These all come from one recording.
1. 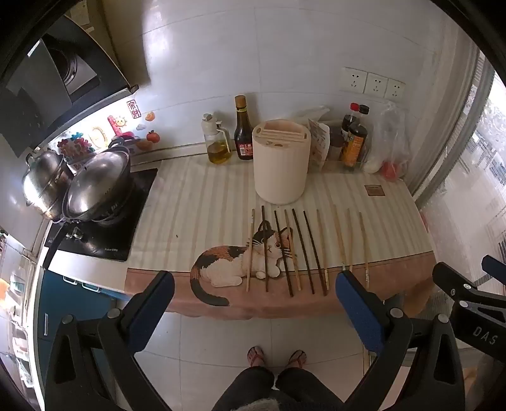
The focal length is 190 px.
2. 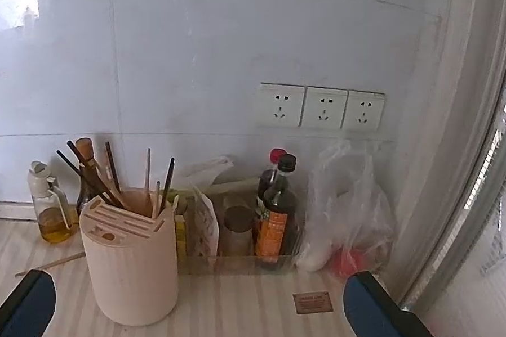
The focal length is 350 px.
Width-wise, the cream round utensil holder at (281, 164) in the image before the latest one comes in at 145 millimeters.
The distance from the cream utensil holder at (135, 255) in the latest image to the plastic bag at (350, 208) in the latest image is 403 millimeters.
